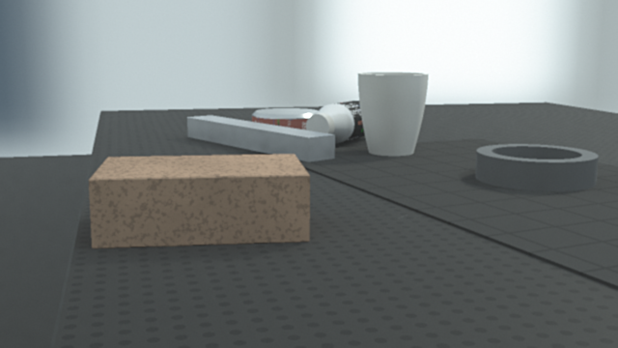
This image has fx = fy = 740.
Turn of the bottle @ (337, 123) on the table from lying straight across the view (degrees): 60
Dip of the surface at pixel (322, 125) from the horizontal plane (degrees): 89
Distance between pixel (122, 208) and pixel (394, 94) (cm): 38.3
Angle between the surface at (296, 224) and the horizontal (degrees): 90
